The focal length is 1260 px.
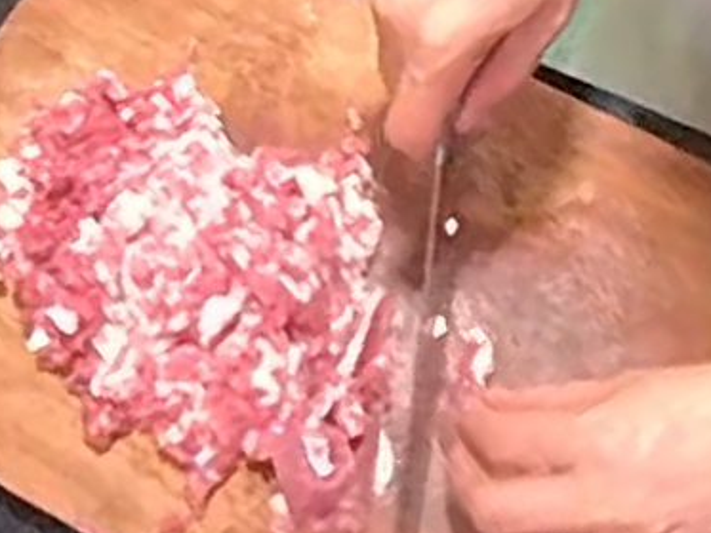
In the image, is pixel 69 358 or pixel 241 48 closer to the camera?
pixel 69 358

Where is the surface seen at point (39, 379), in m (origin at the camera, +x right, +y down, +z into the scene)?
(-0.134, 0.047, 0.540)

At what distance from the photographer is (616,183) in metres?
0.559

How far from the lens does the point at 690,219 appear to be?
21.82 inches

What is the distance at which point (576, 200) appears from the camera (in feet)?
1.829

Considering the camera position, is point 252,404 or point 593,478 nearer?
point 593,478

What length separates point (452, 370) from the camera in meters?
0.542

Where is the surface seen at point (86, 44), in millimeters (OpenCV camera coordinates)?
(-125, -103, 579)

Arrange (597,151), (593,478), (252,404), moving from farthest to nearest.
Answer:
(597,151)
(252,404)
(593,478)

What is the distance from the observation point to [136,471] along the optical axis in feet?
1.735

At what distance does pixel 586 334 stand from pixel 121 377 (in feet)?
0.643

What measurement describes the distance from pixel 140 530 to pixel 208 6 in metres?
0.240

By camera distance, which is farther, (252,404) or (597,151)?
(597,151)

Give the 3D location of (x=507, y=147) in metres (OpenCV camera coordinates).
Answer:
(0.069, -0.054, 0.563)

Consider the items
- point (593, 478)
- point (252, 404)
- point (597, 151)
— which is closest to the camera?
point (593, 478)

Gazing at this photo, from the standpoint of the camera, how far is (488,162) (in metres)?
0.561

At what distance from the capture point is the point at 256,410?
0.511 m

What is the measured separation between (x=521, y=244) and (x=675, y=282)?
0.068 metres

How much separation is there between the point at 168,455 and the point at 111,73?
0.575 feet

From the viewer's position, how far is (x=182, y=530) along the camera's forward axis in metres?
0.521

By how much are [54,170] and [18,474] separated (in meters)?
0.128

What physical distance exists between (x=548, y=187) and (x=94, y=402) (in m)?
0.216

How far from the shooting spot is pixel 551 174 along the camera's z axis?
562mm
